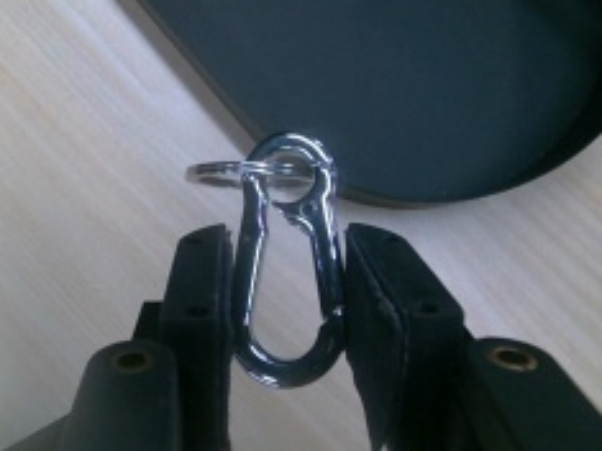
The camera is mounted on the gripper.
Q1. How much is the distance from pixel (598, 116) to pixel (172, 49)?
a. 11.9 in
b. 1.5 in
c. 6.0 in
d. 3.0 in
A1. c

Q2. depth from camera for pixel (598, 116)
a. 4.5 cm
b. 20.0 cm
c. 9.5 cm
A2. b

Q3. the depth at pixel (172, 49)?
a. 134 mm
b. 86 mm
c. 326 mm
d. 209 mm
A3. d

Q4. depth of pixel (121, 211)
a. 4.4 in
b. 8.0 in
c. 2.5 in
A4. b

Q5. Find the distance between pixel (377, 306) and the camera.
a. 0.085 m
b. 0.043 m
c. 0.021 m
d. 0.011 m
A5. a

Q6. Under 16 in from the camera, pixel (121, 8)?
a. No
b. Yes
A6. b

